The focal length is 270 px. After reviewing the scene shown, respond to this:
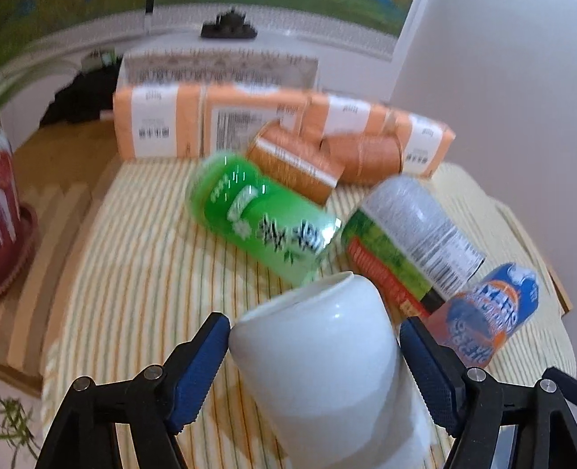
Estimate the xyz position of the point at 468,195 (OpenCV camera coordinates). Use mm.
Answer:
(293, -66, 377)

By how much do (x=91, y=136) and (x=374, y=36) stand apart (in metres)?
1.592

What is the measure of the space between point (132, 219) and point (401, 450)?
26.8 centimetres

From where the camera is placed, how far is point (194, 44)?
2.632ft

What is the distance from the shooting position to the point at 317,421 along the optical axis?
0.080 metres

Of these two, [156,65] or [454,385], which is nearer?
[454,385]

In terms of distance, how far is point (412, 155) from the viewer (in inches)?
13.47

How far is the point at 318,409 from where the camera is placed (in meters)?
0.081

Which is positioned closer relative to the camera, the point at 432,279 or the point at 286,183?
the point at 432,279

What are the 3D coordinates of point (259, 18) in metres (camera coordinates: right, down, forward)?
(-0.197, -1.196, 1.174)

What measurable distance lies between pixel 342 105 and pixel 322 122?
0.103ft

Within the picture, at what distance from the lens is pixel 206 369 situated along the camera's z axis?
3.38 inches

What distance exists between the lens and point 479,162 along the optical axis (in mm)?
947

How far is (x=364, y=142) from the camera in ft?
0.944

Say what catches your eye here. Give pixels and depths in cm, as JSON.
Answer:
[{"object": "tilted cup", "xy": [327, 384], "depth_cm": 8.2}]

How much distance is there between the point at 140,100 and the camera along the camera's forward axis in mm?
243

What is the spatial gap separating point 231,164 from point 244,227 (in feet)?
0.164

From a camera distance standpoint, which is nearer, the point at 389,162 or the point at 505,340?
the point at 505,340
